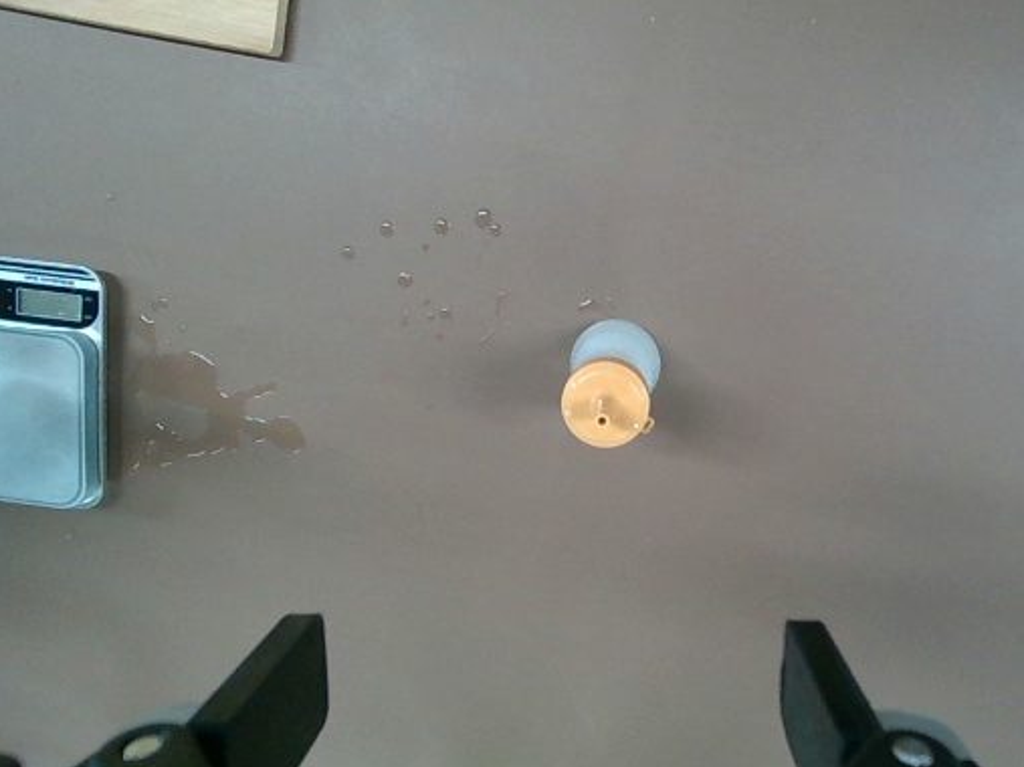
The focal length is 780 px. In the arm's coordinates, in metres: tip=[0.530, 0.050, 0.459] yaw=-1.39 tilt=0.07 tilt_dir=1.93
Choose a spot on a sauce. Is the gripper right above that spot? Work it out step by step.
Sauce: pixel (610, 390)
Going straight down, the gripper lands at: (624, 391)
Offset right in the picture ≈ -0.008 m
Offset up in the picture ≈ 0.000 m
Picture right, in the arm's axes = (cos(yaw), sin(yaw)) = (cos(-1.39), sin(-1.39)) = (0.180, -0.984)
Picture up, in the arm's axes = (-sin(yaw), cos(yaw)) = (0.984, 0.180)
Move = offset right × picture right + offset up × picture up = -0.008 × (0.180, -0.984) + 0.000 × (0.984, 0.180) = (-0.001, 0.008) m
Goal = tip + move = (0.530, 0.050) + (-0.001, 0.008) = (0.529, 0.058) m
Length of the move = √((-0.001)² + 0.008²) = 0.008 m
Lined up (within 0.02 m)? 0.008 < 0.02, so yes
